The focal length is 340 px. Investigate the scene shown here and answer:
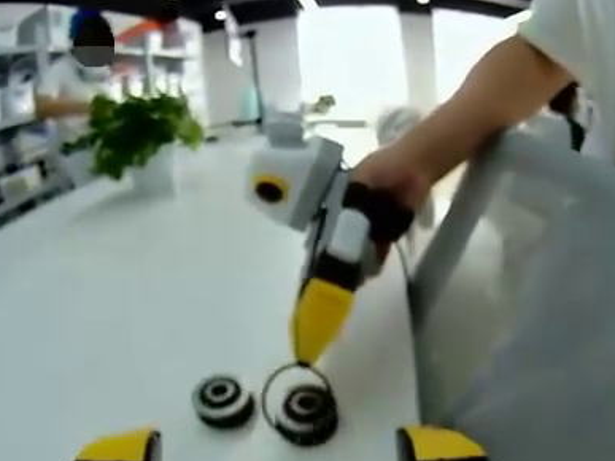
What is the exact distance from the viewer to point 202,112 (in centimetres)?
452.0

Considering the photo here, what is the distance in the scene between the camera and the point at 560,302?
17.3 cm

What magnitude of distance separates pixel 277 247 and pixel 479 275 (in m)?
0.28

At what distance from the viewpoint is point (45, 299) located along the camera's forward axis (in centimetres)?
36.9

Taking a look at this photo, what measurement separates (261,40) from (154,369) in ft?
17.97

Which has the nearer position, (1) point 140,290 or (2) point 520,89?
(2) point 520,89

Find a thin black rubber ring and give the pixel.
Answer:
[283, 379]

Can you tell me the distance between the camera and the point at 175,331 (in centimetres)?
30.8

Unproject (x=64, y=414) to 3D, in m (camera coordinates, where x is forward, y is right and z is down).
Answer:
(0.196, -0.202, 0.149)

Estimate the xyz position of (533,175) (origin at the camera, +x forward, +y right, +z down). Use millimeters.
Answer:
(237, 190, -52)

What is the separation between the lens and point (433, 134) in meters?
0.29

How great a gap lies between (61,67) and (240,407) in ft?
5.70

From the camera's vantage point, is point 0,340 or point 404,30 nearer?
point 0,340

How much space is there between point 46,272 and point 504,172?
66.1 centimetres

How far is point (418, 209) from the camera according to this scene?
29.9 centimetres

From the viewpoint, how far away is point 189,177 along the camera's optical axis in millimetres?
1010

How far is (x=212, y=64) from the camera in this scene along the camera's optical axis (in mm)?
4670

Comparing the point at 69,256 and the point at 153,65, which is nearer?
the point at 69,256
